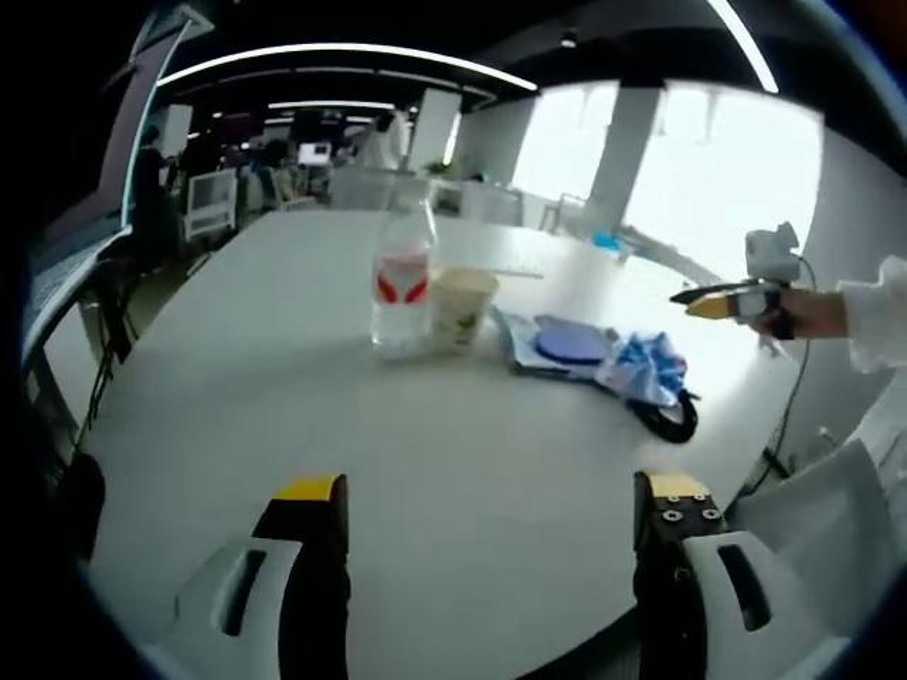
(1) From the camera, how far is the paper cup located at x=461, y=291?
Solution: 28 centimetres.
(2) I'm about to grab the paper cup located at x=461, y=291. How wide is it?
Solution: My estimate is 5 centimetres.
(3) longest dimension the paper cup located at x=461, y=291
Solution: It's about 9 centimetres long.
